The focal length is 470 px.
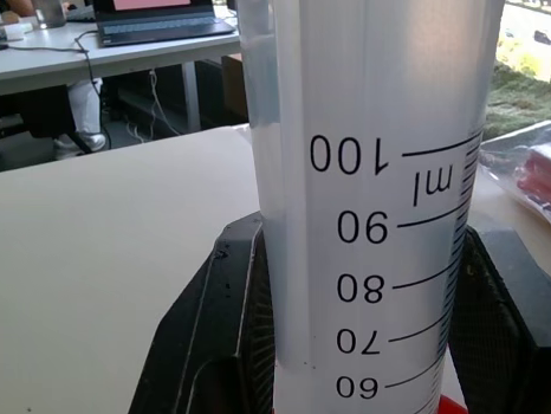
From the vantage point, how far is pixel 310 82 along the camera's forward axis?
60mm

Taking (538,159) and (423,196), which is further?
(538,159)

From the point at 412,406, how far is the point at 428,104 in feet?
0.178

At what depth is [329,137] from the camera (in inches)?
2.42

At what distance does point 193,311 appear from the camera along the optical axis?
2.65 inches

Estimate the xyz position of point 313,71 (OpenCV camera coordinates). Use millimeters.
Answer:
(5, -17, 59)

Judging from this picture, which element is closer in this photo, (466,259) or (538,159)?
(466,259)

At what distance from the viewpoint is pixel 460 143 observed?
63mm

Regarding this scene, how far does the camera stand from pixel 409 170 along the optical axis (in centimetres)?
6.2

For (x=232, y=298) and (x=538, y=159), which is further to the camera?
(x=538, y=159)

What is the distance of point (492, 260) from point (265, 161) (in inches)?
1.46

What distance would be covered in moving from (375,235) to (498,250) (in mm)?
21

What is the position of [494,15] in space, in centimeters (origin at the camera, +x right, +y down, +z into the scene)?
(2.9, -2.5, 6.1)

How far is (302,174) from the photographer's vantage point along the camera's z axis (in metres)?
0.065

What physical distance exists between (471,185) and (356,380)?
0.122ft

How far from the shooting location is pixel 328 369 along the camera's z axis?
0.079 meters

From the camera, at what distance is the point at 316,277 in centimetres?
7.1

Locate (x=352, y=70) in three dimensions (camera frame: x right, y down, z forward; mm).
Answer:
(10, -17, 58)

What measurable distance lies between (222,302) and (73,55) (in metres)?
1.209

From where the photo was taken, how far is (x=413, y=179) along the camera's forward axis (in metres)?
0.063
